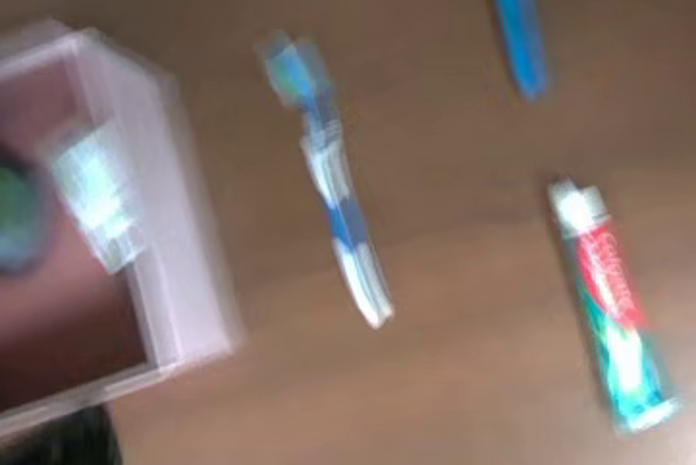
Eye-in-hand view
tcp to the toothpaste tube at (x=642, y=400) along the approach axis, how far
[A] 0.072 metres [B] 0.226 metres [C] 0.154 metres [D] 0.105 metres
[B] 0.226 metres
Would you say the toothpaste tube at (x=642, y=400) is left or right of the gripper?
[A] left [B] right
[B] right
